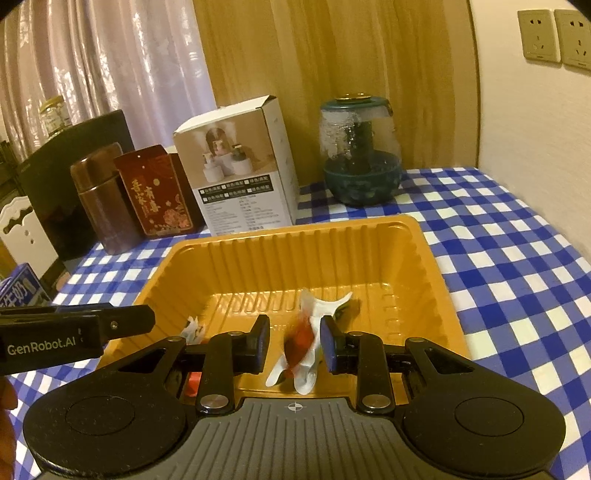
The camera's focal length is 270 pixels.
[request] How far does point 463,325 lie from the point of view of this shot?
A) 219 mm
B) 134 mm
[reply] A
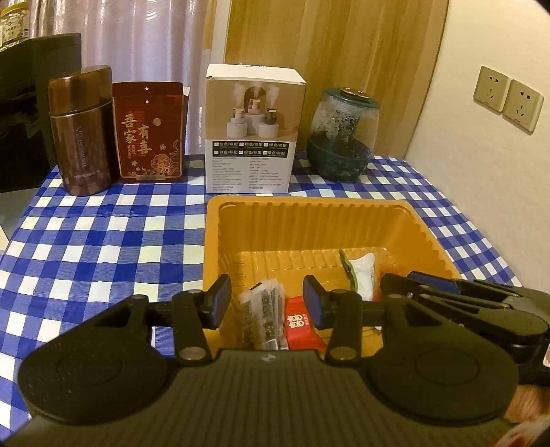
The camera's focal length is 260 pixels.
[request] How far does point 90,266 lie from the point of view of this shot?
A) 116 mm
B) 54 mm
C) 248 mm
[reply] C
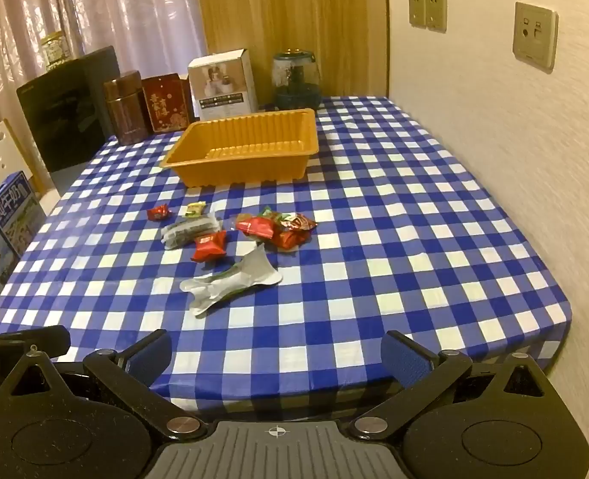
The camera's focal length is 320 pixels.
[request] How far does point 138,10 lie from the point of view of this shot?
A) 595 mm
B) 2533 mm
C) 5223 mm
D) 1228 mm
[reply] D
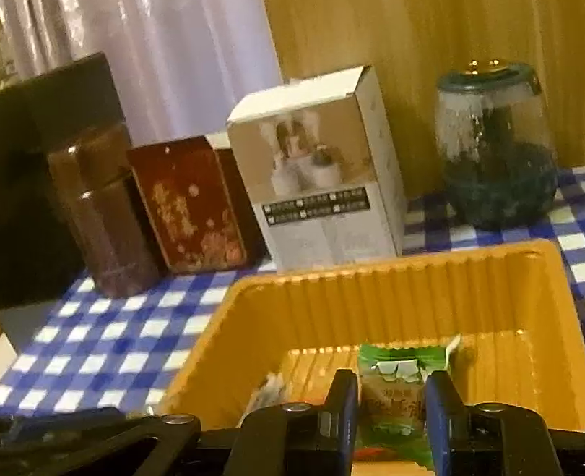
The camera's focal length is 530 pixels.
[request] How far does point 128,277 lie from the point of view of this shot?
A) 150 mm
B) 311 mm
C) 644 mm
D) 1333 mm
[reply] C
